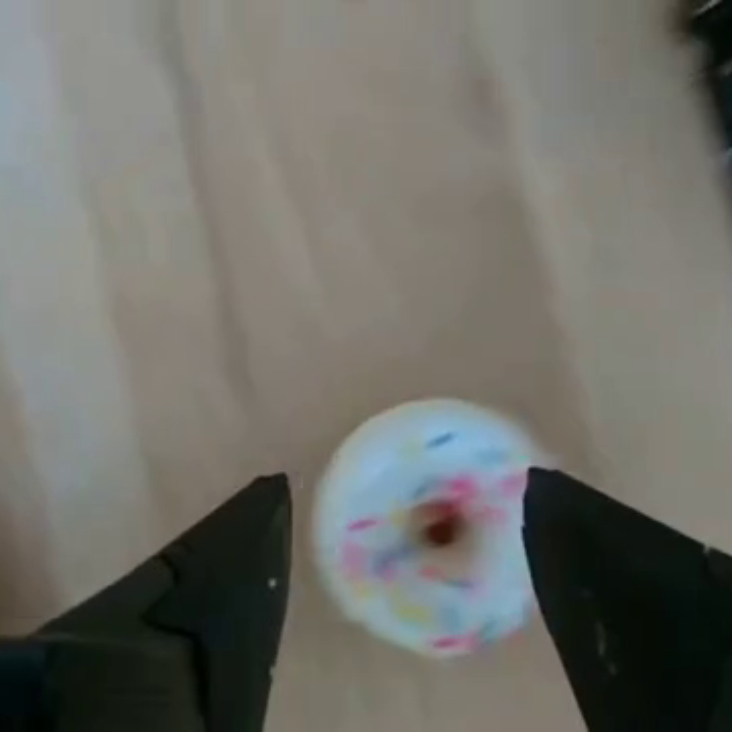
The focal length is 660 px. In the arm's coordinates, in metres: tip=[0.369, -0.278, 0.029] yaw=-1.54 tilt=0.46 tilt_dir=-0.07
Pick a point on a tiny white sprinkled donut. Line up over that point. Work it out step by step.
Tiny white sprinkled donut: pixel (423, 570)
Spot straight below the gripper: (388, 481)
Offset right in the picture ≈ 0.007 m
Offset up in the picture ≈ -0.017 m
Picture right, in the arm's axes = (cos(yaw), sin(yaw)) = (cos(-1.54), sin(-1.54)) = (0.031, -1.000)
Picture up, in the arm's axes = (-sin(yaw), cos(yaw)) = (1.000, 0.031)
Move = offset right × picture right + offset up × picture up = 0.007 × (0.031, -1.000) + (-0.017) × (1.000, 0.031) = (-0.017, -0.008) m
New position = tip + move = (0.369, -0.278) + (-0.017, -0.008) = (0.352, -0.286) m
Distance to move = √((-0.017)² + (-0.008)²) = 0.019 m
Lined up already (within 0.02 m)? 0.019 < 0.02, so yes
